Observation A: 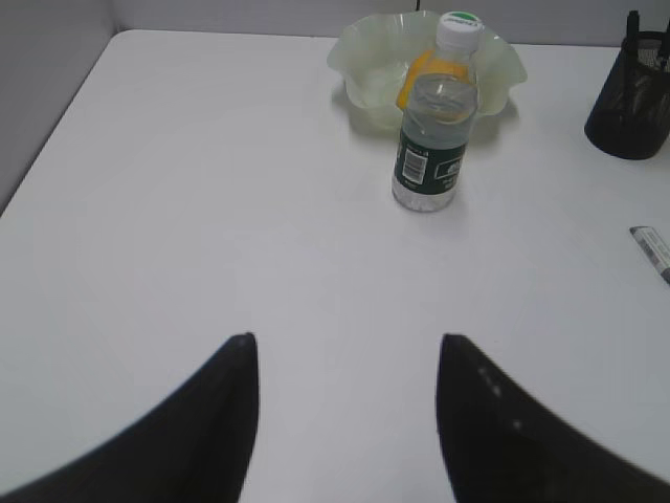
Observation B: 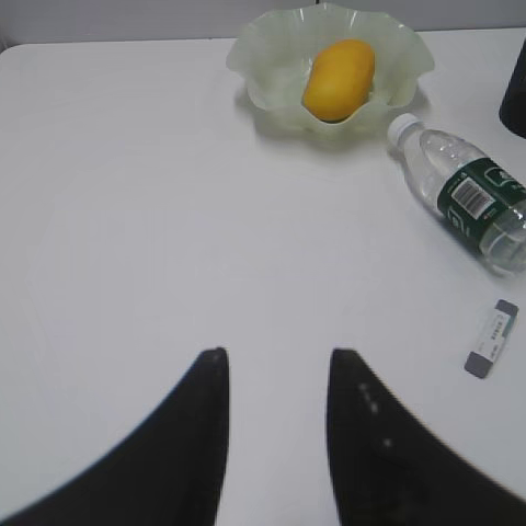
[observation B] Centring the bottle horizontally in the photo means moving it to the left.
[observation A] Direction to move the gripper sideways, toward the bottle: right.
